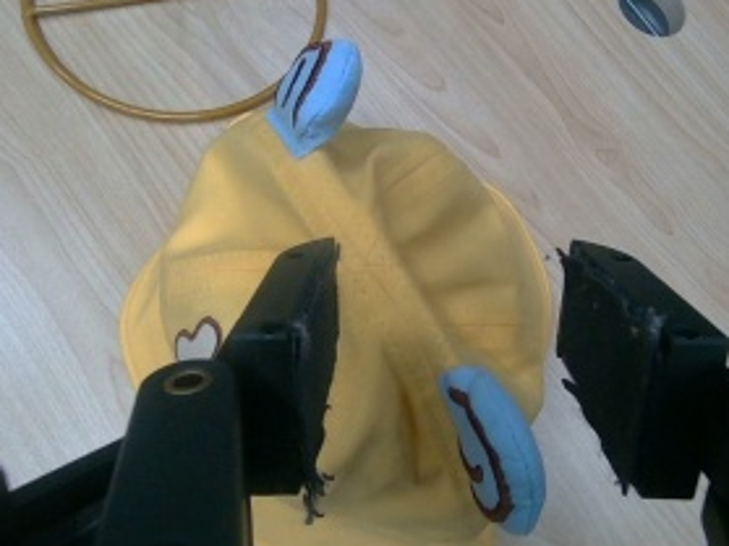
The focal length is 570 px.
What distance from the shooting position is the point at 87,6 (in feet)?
0.99

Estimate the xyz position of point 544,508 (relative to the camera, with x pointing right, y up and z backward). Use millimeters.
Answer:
(88, -114, -273)

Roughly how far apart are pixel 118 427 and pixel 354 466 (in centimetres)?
14.2

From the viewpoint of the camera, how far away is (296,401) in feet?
0.25

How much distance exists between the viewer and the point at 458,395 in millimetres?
147

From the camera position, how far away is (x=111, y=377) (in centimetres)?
26.2

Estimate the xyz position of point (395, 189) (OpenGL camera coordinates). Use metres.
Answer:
(0.010, 0.027, -0.183)

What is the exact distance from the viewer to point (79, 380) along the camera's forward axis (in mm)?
260

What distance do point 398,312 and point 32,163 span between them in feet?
0.73

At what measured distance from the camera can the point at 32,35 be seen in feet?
0.96

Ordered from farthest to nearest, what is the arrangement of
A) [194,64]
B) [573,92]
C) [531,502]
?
[573,92]
[194,64]
[531,502]

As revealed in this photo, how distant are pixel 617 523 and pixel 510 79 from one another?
0.817 feet

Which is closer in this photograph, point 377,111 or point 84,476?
point 84,476

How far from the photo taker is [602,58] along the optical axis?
13.60 inches

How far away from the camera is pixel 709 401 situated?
72 millimetres

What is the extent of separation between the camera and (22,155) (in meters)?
0.28

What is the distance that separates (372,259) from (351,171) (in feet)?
0.10

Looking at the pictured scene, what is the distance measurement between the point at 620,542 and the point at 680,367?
0.824 feet

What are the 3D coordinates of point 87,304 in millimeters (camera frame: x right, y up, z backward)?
(-127, -14, -268)

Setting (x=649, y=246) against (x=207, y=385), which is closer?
(x=207, y=385)

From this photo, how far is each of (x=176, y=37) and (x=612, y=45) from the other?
263 mm

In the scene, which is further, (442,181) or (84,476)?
(442,181)

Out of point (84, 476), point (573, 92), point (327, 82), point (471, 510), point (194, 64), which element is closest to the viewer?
point (84, 476)
